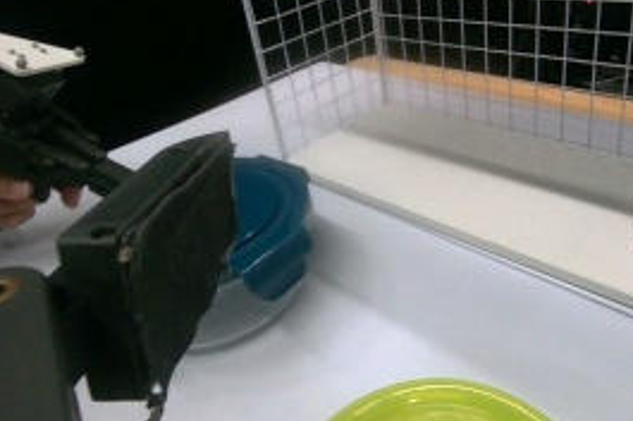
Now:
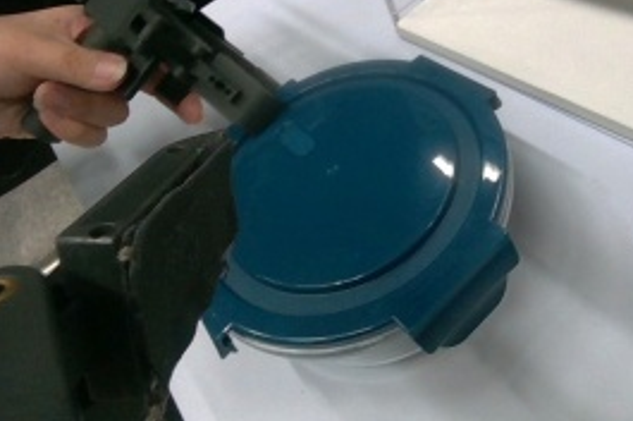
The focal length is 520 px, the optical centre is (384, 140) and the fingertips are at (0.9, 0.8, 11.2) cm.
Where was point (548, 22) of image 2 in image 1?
[393, 163]
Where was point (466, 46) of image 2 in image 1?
[334, 175]
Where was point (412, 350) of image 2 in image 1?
[244, 328]
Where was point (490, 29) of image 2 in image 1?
[353, 166]
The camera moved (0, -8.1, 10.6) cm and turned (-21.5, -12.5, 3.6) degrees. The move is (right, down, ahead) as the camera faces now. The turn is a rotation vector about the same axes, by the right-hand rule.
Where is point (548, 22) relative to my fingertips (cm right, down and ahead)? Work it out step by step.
In image 1: (393, 163)
Lens distortion: small
Without the rotation = (393, 163) rotated by (21.5, 12.5, -3.6) degrees = (509, -46)
Shift in y = -46 − 22 = -68 px
Pixels from centre = -46 − 140 = -186 px
Depth = (focal length × move down − pixels from centre × move ahead) / shift = (520 × (-8.1) − (-186) × 10.6) / (-68) = (-4212 − (-1971.6)) / (-68) = -2240.4 / (-68) = 32.9 cm
Right of the camera = (x − centre x) × depth / focal length = (548 − 384) × 32.9 / 520 = 10.4 cm
Down from the camera = (y − centre y) × depth / focal length = (22 − 140) × 32.9 / 520 = -7.5 cm
From the fingertips = (right, down, depth) − fingertips = (10.4, -7.5, 32.9) − (0.9, 0.8, 11.2) = (9.5, -8.3, 21.7) cm
Would the fingertips close on that exact spot? no
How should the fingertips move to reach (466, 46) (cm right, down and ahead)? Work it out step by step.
In image 1: (334, 175)
Lens distortion: small
Without the rotation = (334, 175) rotated by (21.5, 12.5, -3.6) degrees = (446, -27)
Shift in y = -27 − 46 = -73 px
Pixels from centre = -27 − 140 = -167 px
Depth = (focal length × move down − pixels from centre × move ahead) / shift = (520 × (-8.1) − (-167) × 10.6) / (-73) = (-4212 − (-1770.2)) / (-73) = -2441.8 / (-73) = 33.4 cm
Right of the camera = (x − centre x) × depth / focal length = (466 − 384) × 33.4 / 520 = 5.3 cm
Down from the camera = (y − centre y) × depth / focal length = (46 − 140) × 33.4 / 520 = -6.0 cm
From the fingertips = (right, down, depth) − fingertips = (5.3, -6.0, 33.4) − (0.9, 0.8, 11.2) = (4.4, -6.8, 22.2) cm
Would the fingertips close on that exact spot? no
